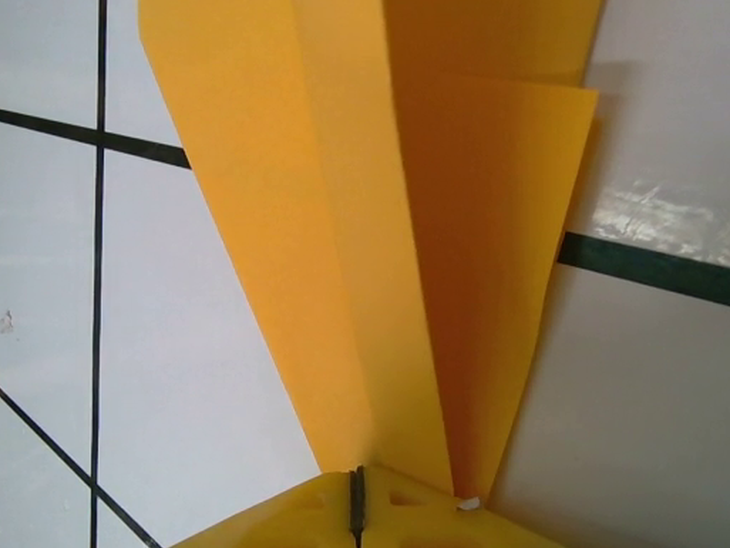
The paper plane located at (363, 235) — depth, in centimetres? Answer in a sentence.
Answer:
The depth of the paper plane located at (363, 235) is 8.4 centimetres.
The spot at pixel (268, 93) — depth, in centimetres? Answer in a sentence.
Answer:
The depth of the spot at pixel (268, 93) is 9.5 centimetres.
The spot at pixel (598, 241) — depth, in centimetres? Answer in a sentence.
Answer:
The depth of the spot at pixel (598, 241) is 6.8 centimetres.
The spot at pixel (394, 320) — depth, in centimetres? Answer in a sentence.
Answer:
The depth of the spot at pixel (394, 320) is 8.3 centimetres.
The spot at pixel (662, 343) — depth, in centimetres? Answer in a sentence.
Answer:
The depth of the spot at pixel (662, 343) is 6.5 centimetres.
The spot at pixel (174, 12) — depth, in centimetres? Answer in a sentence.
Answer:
The depth of the spot at pixel (174, 12) is 10.8 centimetres.
